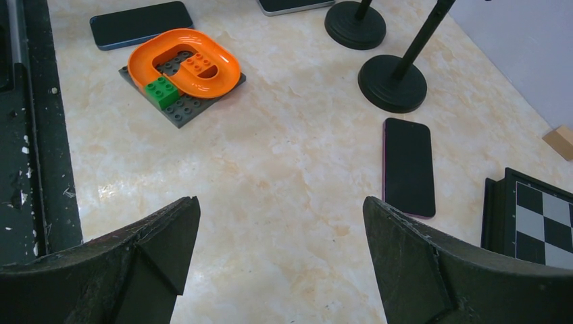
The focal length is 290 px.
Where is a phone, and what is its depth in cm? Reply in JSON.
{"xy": [122, 28], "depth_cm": 44.5}
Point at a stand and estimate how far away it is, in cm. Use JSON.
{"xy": [355, 23], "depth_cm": 51.0}
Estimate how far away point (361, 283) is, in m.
0.334
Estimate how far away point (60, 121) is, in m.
0.387
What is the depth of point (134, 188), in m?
0.348
